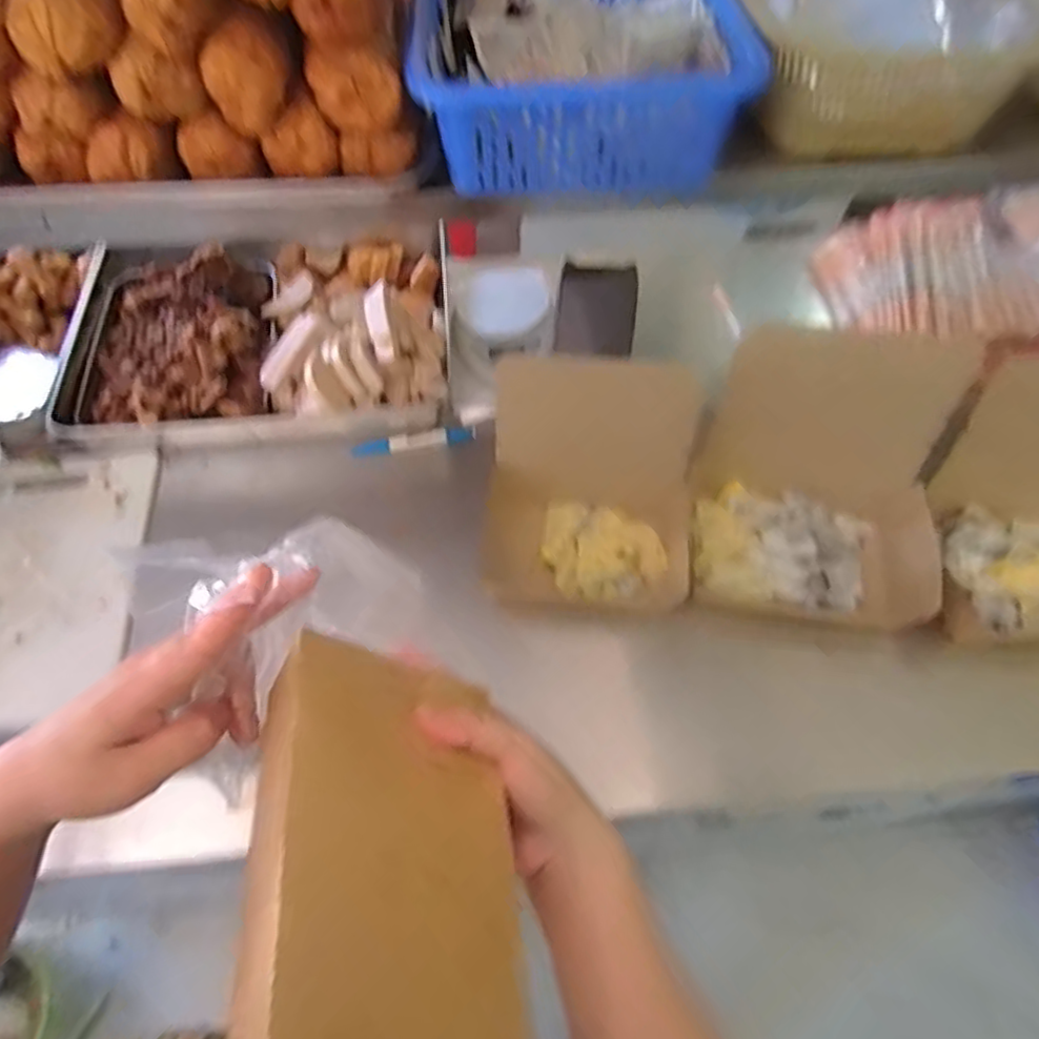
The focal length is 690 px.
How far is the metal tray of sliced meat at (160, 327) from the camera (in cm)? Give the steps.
Opposite edges: (66, 338), (268, 338)
True size across the line of sight ~ 22.4 cm
Apparent size = 268 - 66 = 202 px
Depth = focal length * true size / apparent size = 690 * 22.4 / 202 = 76.5 cm
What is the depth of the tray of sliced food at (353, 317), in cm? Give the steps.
Opposite edges: (262, 315), (442, 315)
True size across the line of sight ~ 20.4 cm
Apparent size = 442 - 262 = 180 px
Depth = focal length * true size / apparent size = 690 * 20.4 / 180 = 78.2 cm
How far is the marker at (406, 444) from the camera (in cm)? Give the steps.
Opposite edges: (352, 449), (474, 433)
True size across the line of sight ~ 13.6 cm
Apparent size = sqrt((474 - 352)**2 + (449 - 433)**2) = 123 px
Depth = focal length * true size / apparent size = 690 * 13.6 / 123 = 76.3 cm
